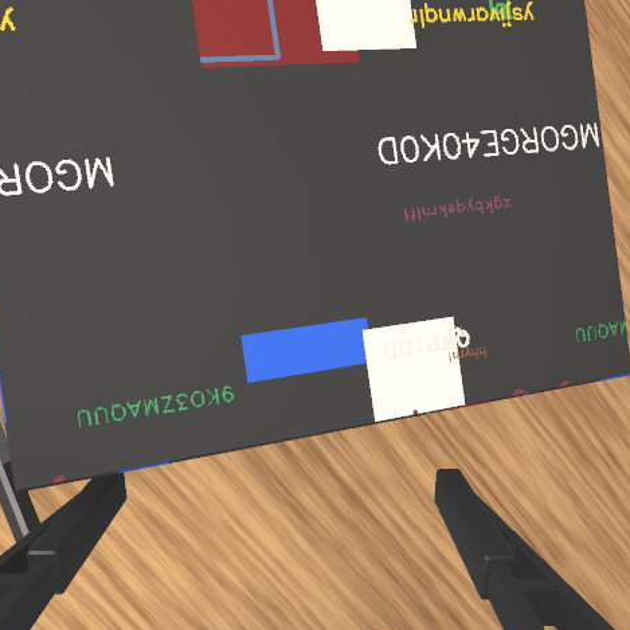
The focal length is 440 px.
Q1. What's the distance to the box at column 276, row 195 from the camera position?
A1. 4.2 inches

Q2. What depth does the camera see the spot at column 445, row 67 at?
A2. 4.6 inches

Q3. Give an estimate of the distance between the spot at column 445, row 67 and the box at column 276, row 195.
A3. 2.2 inches

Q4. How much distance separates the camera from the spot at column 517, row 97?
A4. 4.8 inches

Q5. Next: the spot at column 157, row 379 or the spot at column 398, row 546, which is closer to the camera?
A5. the spot at column 157, row 379

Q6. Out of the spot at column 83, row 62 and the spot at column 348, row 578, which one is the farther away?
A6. the spot at column 348, row 578

